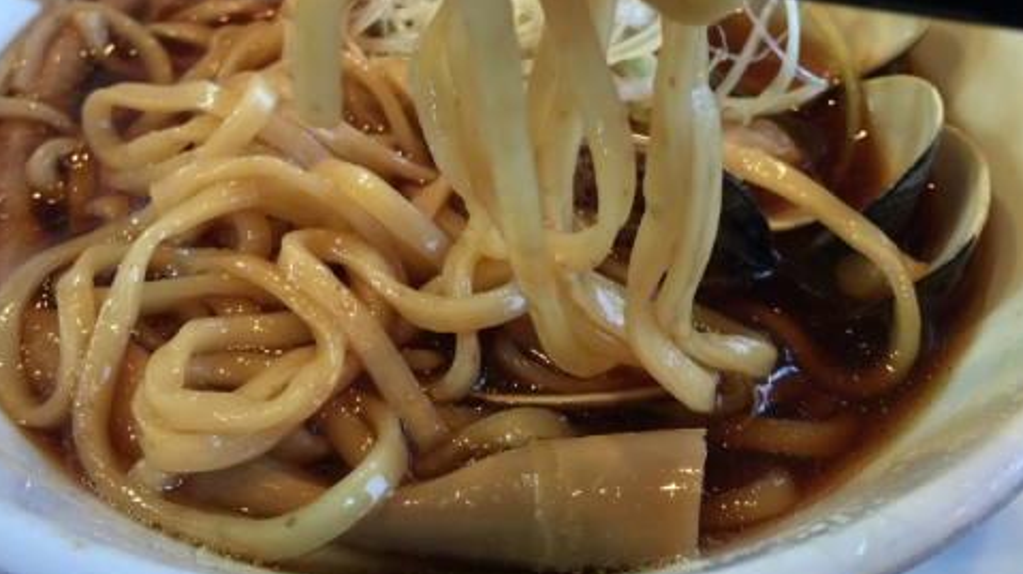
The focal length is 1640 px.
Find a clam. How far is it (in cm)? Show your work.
Position in the image: (940, 225)
Edges: (878, 299), (983, 154)
Apparent size = √((983 - 878)² + (299 - 154)²) = 179 px
Real size ≈ 2.7 cm
Distance = focal length · real size / apparent size = 1640 · 2.7 / 179 = 24.7 cm
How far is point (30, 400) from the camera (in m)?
0.232
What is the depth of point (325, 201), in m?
0.243
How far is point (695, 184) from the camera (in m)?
0.205
